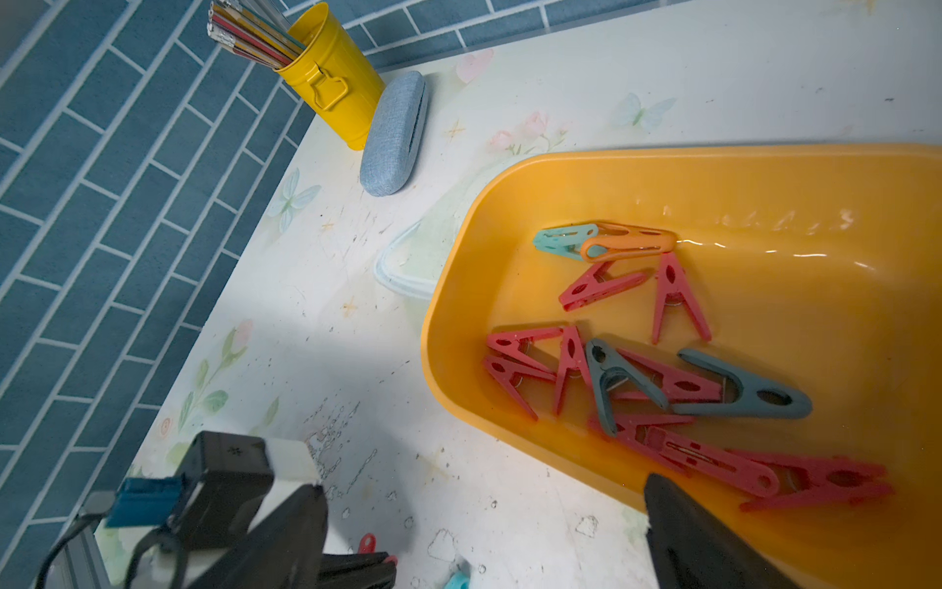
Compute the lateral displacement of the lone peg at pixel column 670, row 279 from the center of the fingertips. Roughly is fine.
Right by 13 centimetres.
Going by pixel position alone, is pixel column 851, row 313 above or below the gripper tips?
Above.
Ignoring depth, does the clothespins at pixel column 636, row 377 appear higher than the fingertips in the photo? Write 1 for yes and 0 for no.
1.
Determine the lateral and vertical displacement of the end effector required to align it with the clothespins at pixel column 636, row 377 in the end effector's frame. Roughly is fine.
Right by 9 centimetres; down by 3 centimetres.
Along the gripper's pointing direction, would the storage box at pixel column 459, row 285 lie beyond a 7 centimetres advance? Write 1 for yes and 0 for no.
1
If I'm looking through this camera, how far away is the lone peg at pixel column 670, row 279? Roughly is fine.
21 centimetres.
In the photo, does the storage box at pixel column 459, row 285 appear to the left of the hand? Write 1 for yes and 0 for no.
1
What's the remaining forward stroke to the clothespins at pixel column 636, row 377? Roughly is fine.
9 centimetres.
